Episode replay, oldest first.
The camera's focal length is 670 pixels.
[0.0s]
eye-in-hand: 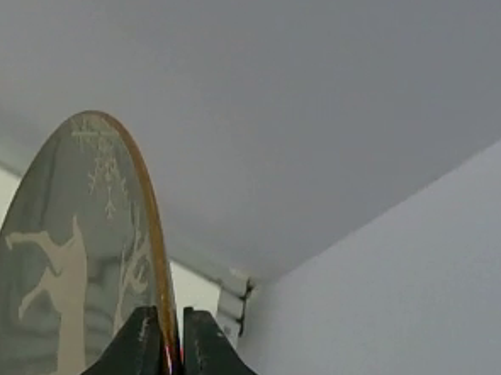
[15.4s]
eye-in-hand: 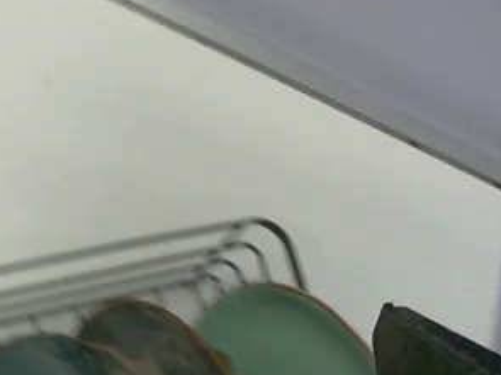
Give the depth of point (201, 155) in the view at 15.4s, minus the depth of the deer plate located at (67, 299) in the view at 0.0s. 33.6 centimeters
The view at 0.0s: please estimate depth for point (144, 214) 16.4 centimeters
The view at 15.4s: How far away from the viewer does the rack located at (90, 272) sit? 48.3 centimeters
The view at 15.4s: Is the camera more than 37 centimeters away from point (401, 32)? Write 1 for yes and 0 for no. 1
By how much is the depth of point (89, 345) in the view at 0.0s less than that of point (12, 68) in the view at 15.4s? 30.7 centimeters
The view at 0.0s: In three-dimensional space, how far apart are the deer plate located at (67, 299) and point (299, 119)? 40.9 centimeters
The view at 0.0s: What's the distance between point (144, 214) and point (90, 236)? 4.3 centimeters
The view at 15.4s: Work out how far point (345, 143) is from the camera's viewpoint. 61.0 centimeters
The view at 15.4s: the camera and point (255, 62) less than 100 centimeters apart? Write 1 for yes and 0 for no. 1
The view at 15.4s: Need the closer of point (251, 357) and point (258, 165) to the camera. point (251, 357)
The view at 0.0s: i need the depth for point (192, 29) 54.1 centimeters
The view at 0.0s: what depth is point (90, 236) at 20.0 centimeters
